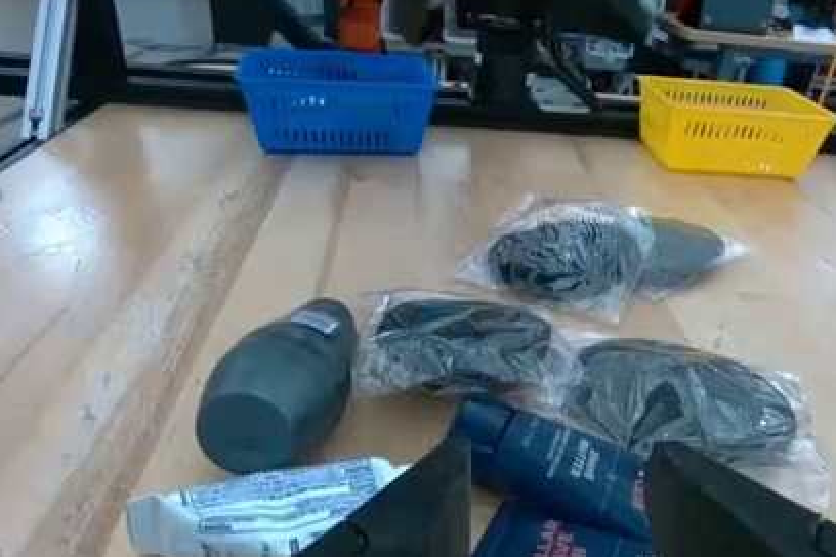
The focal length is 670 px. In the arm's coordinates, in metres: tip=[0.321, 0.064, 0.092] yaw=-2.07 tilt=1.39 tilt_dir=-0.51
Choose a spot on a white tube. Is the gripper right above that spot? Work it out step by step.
White tube: pixel (253, 515)
Spot straight below the gripper: below the image
Error right in the image ≈ -0.077 m
Error up in the image ≈ 0.060 m
Image right, in the arm's axes = (cos(yaw), sin(yaw)) = (cos(-2.07), sin(-2.07)) = (-0.479, -0.878)
Image up, in the arm's axes = (-sin(yaw), cos(yaw)) = (0.878, -0.479)
Move = error right · image right + error up · image up = -0.077 · (-0.479, -0.878) + 0.060 · (0.878, -0.479) = (0.090, 0.039) m
Goal = tip + move = (0.321, 0.064) + (0.090, 0.039) = (0.411, 0.103) m
Length of the move = √(0.090² + 0.039²) = 0.098 m
Lined up (within 0.02 m)? 0.098 ≥ 0.02, so no
